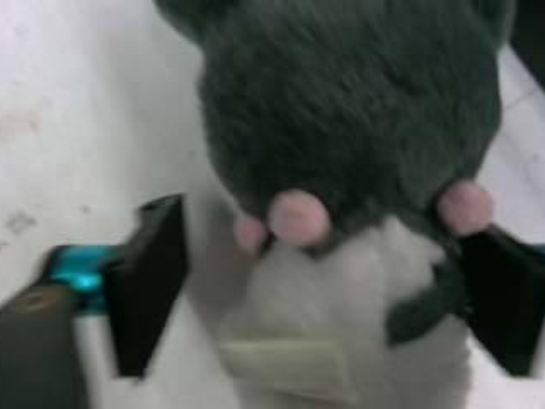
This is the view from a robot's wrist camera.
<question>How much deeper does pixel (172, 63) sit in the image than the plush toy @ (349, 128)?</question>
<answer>Around 4.9 centimeters deeper.</answer>
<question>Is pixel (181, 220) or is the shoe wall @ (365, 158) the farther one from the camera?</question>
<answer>I don't see any shoe wall in this image.</answer>
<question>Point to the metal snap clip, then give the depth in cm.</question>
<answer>This photo doesn't show any metal snap clip.</answer>
